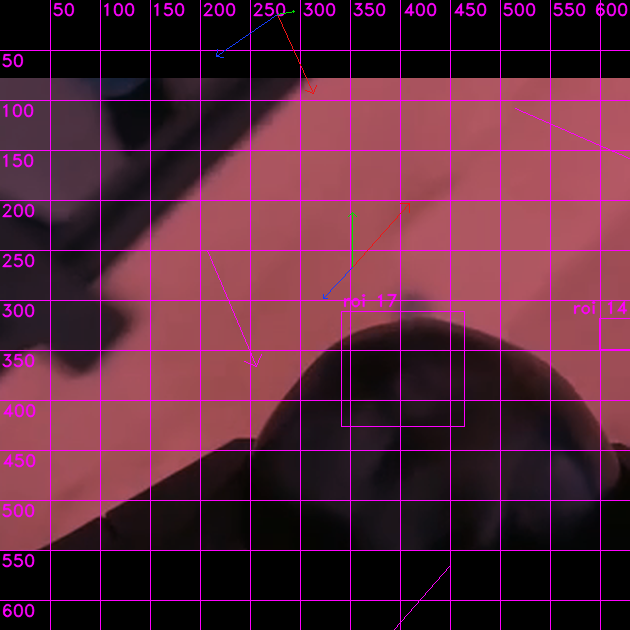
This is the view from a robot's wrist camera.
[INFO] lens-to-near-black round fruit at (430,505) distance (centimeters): 8
